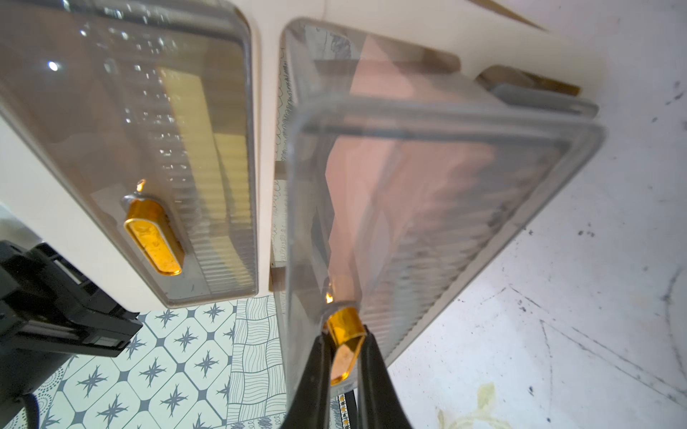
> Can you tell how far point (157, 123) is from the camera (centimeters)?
8.5 cm
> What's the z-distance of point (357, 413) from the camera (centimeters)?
6.2 cm
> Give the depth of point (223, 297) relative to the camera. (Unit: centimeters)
18.7 cm
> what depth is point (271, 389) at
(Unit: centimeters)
57.9 cm
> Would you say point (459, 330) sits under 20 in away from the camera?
Yes
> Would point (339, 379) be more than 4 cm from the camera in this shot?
Yes
